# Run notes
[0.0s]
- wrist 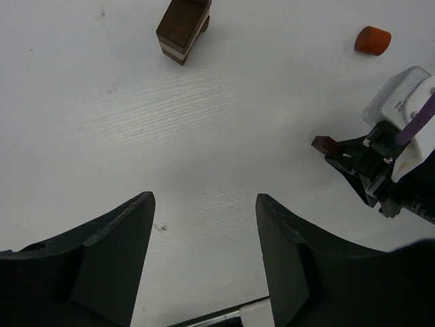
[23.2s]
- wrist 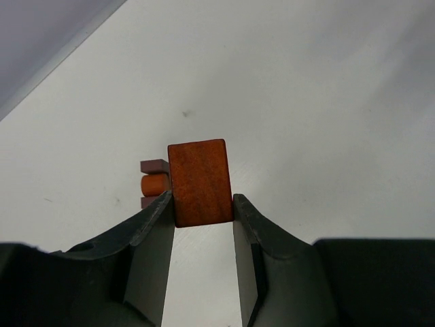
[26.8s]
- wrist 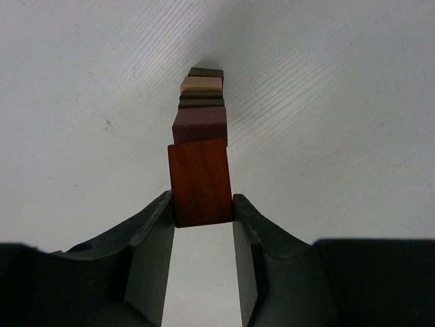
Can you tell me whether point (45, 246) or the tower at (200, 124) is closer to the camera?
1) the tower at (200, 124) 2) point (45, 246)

1)

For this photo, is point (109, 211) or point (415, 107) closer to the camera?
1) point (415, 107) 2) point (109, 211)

1)

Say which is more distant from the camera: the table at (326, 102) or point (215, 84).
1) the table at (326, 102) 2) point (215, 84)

1)

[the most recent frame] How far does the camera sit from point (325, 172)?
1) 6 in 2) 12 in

2)

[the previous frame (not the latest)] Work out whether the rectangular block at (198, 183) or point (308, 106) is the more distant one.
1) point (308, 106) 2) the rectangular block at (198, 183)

1)

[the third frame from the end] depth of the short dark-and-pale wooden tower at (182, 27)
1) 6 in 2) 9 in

2)

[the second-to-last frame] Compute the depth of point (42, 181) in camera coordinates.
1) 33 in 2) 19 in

2)

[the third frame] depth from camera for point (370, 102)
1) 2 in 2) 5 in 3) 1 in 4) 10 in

4)

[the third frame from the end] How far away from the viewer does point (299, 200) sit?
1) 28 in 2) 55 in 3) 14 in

3)

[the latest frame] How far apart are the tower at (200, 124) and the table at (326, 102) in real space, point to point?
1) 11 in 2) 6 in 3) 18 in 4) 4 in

2)

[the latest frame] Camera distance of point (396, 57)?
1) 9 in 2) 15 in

1)

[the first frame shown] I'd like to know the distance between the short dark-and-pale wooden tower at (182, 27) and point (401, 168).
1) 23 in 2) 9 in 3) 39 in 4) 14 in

2)

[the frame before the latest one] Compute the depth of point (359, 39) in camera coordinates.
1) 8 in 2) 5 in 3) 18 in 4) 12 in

3)

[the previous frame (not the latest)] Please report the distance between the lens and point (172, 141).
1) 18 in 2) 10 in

1)

